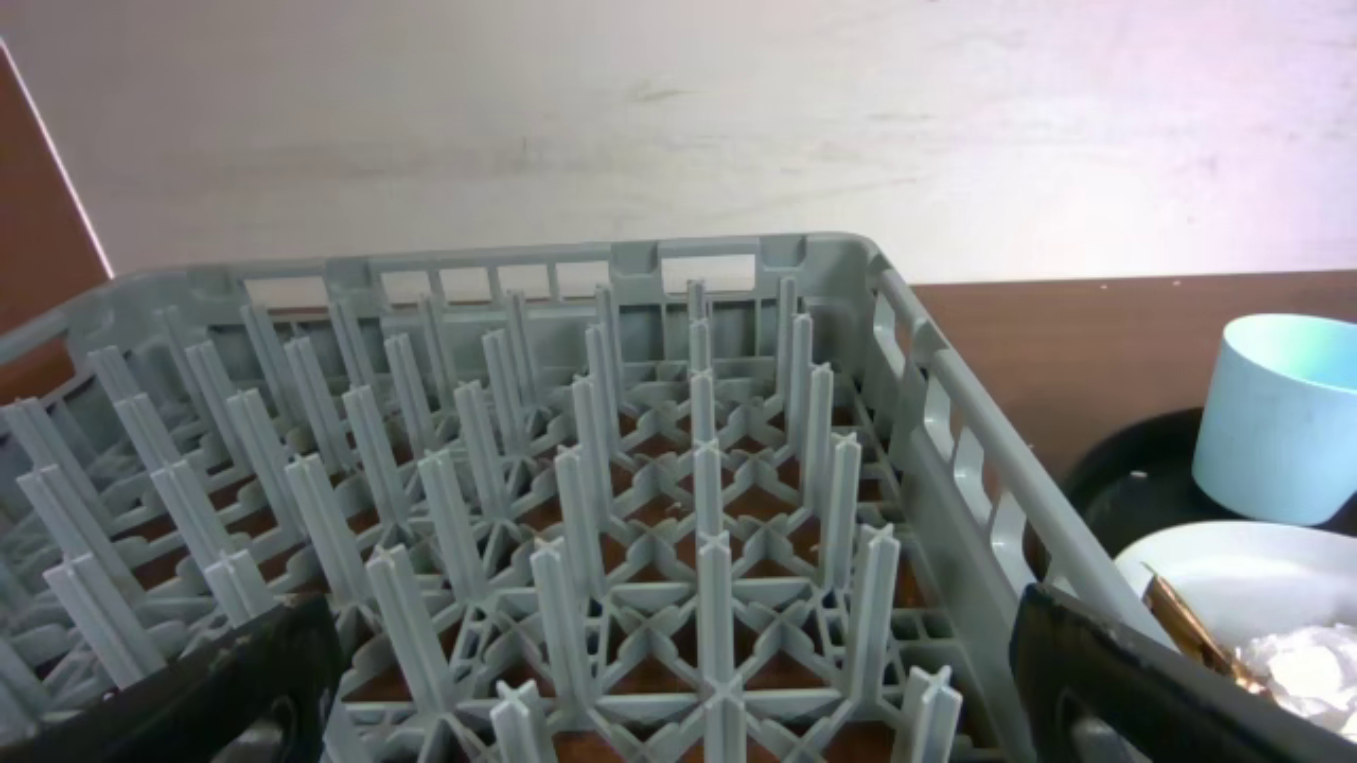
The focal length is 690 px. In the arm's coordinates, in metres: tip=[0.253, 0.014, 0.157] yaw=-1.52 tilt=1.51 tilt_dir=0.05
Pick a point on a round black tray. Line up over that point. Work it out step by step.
Round black tray: at (1133, 490)
Spot straight below the gripper: below the image
Offset right in the image ≈ 0.230 m
Offset up in the image ≈ 0.215 m
Image right, in the arm's axes = (cos(yaw), sin(yaw)) = (cos(-1.52), sin(-1.52)) = (0.051, -0.999)
Image up, in the arm's axes = (-sin(yaw), cos(yaw)) = (0.999, 0.051)
Move = offset right * image right + offset up * image up = 0.230 * (0.051, -0.999) + 0.215 * (0.999, 0.051) = (0.227, -0.219) m
Goal = tip + move = (0.253, 0.014) + (0.227, -0.219) = (0.480, -0.205) m
Distance to move = sqrt(0.227^2 + (-0.219)^2) = 0.315 m
Lined up already (within 0.02 m)? 0.315 >= 0.02, so no
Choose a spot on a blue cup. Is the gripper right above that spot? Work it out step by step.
Blue cup: at (1275, 463)
Spot straight below the gripper: below the image
Offset right in the image ≈ 0.271 m
Offset up in the image ≈ 0.188 m
Image right, in the arm's axes = (cos(yaw), sin(yaw)) = (cos(-1.52), sin(-1.52)) = (0.051, -0.999)
Image up, in the arm's axes = (-sin(yaw), cos(yaw)) = (0.999, 0.051)
Move = offset right * image right + offset up * image up = 0.271 * (0.051, -0.999) + 0.188 * (0.999, 0.051) = (0.202, -0.261) m
Goal = tip + move = (0.253, 0.014) + (0.202, -0.261) = (0.455, -0.247) m
Distance to move = sqrt(0.202^2 + (-0.261)^2) = 0.330 m
Lined up (within 0.02 m)? 0.330 >= 0.02, so no
